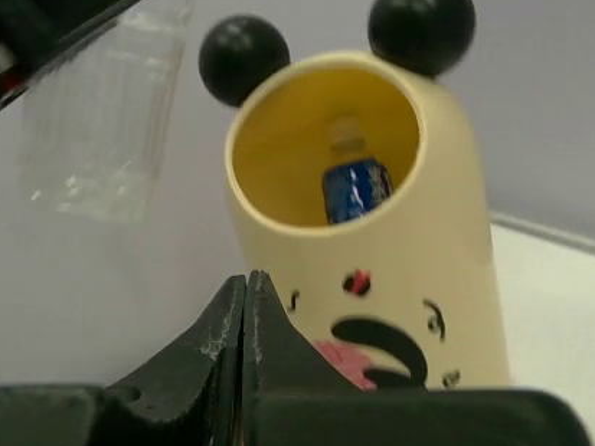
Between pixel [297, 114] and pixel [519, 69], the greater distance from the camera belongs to pixel [519, 69].
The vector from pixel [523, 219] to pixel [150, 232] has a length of 52 cm.
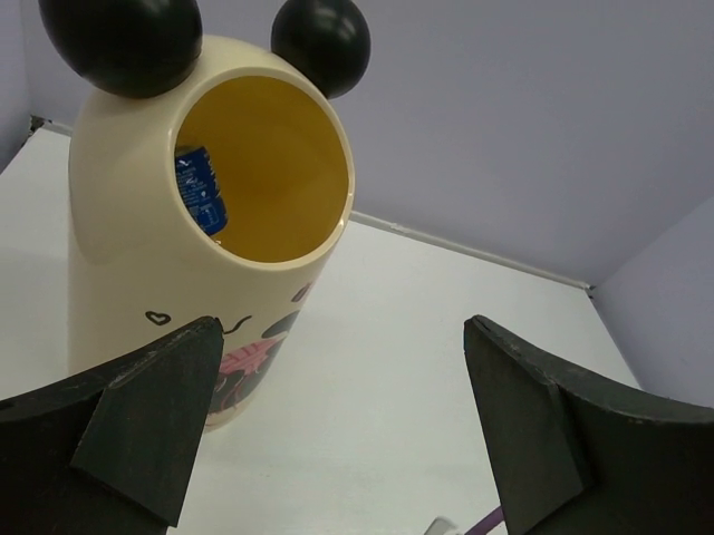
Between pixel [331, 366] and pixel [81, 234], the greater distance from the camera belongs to pixel [331, 366].
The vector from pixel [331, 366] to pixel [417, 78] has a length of 44 cm.
